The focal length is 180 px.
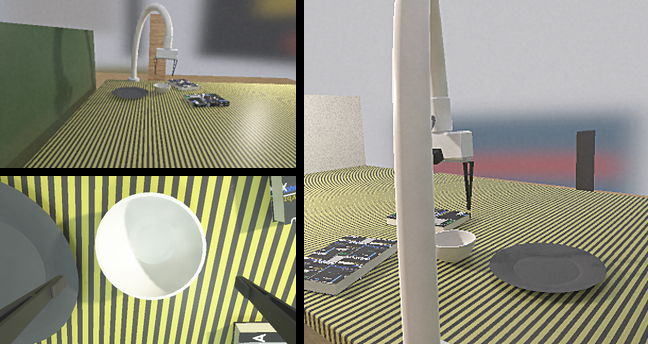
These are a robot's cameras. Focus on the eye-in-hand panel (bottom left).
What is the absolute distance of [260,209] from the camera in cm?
19.7

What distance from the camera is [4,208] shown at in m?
0.212

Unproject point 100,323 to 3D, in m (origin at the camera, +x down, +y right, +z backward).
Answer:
(0.087, -0.064, -0.264)

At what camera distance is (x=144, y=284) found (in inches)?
8.28

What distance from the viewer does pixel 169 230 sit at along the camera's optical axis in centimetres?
20.9

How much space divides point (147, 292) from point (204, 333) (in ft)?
0.381

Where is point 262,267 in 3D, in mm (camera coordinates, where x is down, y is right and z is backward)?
(9, 139, -218)

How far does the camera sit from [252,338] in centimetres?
22.7

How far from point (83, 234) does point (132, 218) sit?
0.216 feet

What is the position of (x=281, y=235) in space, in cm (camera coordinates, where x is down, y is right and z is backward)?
(-2.8, 15.4, -20.4)

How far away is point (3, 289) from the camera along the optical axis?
0.255m

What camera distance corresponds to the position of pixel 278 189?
0.178m

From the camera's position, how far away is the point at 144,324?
0.259 meters

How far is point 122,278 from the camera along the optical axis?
204 mm
